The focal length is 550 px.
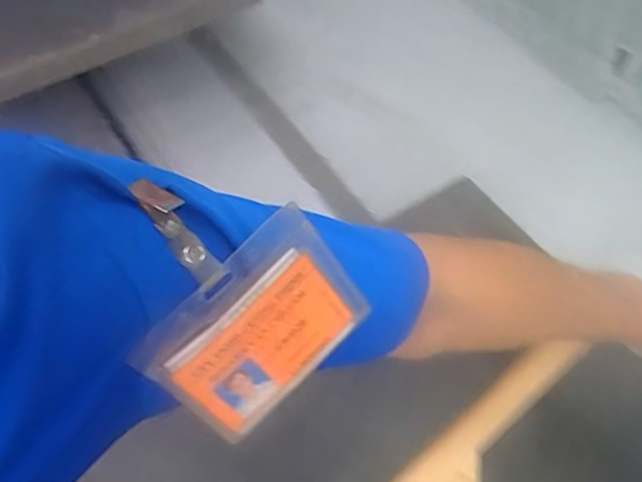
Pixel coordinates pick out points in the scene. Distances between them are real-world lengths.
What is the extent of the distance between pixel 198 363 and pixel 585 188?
1.92 metres

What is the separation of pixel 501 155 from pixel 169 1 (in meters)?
1.18

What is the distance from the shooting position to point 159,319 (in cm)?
23.4

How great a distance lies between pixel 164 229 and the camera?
9.17 inches

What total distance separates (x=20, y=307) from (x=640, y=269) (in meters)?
0.48

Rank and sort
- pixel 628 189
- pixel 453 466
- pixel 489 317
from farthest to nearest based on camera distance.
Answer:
pixel 628 189 → pixel 453 466 → pixel 489 317

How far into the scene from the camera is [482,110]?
1917 millimetres

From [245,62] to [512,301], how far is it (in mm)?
1704

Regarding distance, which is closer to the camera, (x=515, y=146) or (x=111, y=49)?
(x=111, y=49)

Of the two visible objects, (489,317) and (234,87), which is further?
(234,87)

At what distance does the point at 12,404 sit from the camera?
0.20 metres

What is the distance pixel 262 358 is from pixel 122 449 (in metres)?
0.71

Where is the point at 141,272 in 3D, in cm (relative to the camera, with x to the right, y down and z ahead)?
(-7.3, 1.3, 22.4)

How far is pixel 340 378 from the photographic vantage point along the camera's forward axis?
0.91 meters

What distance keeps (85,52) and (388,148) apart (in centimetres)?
96.0

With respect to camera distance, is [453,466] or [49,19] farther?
[49,19]

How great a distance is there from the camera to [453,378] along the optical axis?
0.86m

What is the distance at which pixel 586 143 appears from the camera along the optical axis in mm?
1889

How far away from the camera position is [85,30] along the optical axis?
1.38 metres

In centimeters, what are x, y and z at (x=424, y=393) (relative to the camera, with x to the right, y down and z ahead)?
(16.3, 24.0, 86.6)

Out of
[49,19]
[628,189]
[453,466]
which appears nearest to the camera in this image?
[453,466]

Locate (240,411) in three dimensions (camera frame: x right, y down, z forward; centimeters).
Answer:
(-4.0, 8.5, 27.3)

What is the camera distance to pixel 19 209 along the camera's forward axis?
0.20m
